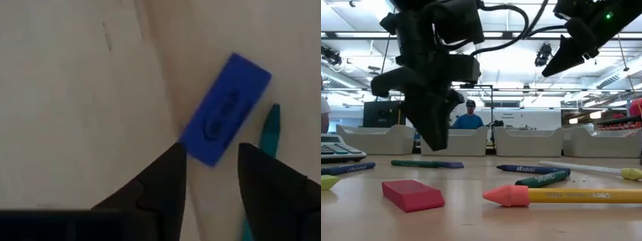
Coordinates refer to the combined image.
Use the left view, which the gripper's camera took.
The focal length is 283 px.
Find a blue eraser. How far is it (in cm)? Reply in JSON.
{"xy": [224, 120], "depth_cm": 12.7}
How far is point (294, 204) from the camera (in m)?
0.06
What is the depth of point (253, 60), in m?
0.13
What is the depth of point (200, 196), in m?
0.14
